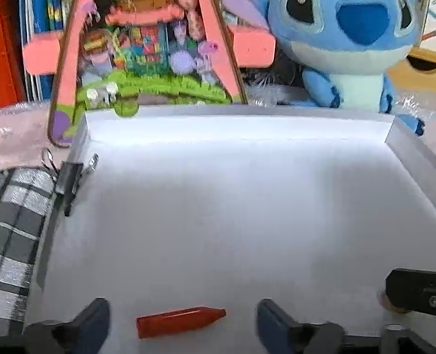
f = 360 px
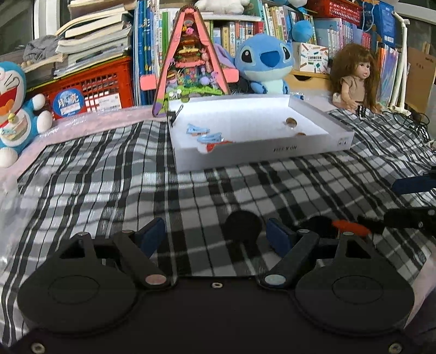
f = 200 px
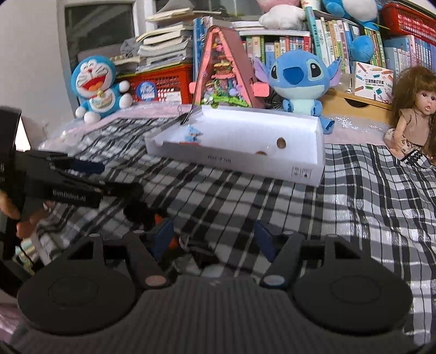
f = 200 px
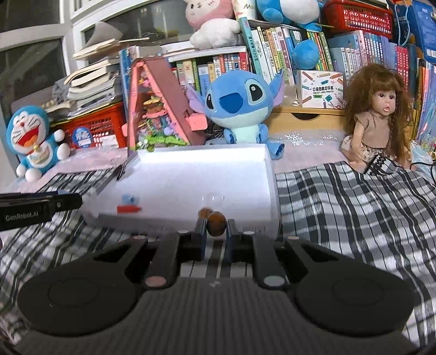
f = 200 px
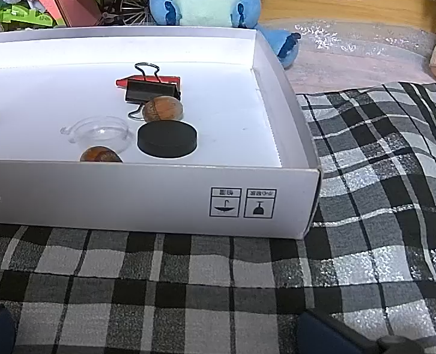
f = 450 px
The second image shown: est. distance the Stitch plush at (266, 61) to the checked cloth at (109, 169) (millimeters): 379
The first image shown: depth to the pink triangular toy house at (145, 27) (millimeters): 268
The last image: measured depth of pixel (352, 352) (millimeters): 97
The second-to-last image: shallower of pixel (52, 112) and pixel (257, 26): pixel (257, 26)
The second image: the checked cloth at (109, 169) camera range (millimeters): 248
